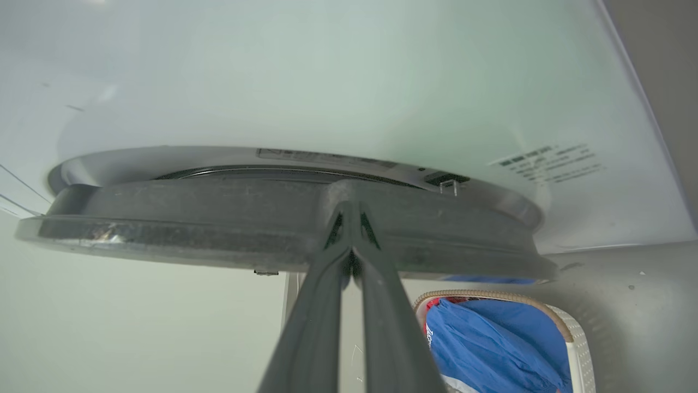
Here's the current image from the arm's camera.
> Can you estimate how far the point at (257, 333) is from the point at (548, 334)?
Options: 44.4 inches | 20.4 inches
20.4 inches
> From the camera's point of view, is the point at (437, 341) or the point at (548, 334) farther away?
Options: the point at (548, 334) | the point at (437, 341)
the point at (437, 341)
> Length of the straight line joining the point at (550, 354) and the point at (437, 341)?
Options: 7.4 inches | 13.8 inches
7.4 inches
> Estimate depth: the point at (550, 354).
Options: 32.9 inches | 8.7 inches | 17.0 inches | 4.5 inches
17.0 inches
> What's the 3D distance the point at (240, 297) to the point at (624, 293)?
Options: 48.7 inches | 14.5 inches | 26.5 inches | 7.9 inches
26.5 inches
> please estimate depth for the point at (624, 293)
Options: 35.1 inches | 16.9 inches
16.9 inches
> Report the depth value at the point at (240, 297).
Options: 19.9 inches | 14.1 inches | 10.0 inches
19.9 inches
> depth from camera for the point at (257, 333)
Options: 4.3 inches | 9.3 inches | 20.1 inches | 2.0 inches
20.1 inches
